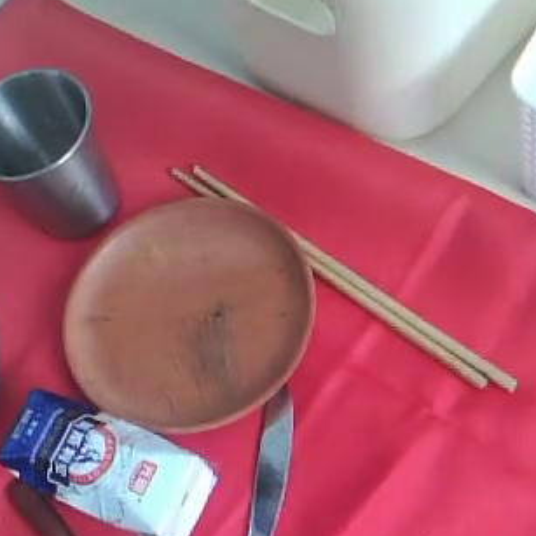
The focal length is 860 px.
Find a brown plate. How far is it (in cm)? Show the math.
Location: (189, 318)
Edge pixels: (74, 373), (302, 259)
Size in pixels = sqrt((302 - 74)**2 + (373 - 259)**2) = 255 px
Physical size ~ 14.5 cm
Depth = focal length * physical size / size in pixels = 860 * 14.5 / 255 = 48.9 cm
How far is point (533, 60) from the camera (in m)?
0.426
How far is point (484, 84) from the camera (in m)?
0.520
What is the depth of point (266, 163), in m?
0.528
